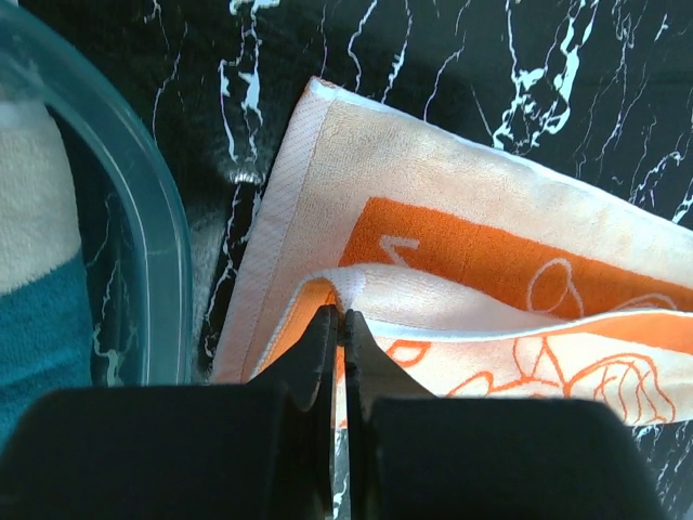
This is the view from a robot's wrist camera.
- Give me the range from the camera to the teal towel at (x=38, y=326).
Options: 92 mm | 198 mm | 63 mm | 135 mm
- 135 mm
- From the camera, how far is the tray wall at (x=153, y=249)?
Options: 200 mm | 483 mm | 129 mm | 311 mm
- 200 mm
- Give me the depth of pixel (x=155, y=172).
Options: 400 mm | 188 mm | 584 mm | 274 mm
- 188 mm
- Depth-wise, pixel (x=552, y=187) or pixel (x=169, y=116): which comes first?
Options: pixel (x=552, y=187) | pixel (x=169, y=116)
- pixel (x=169, y=116)
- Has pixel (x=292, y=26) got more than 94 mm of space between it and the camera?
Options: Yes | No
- Yes
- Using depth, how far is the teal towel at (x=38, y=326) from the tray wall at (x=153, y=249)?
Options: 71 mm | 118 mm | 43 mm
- 71 mm
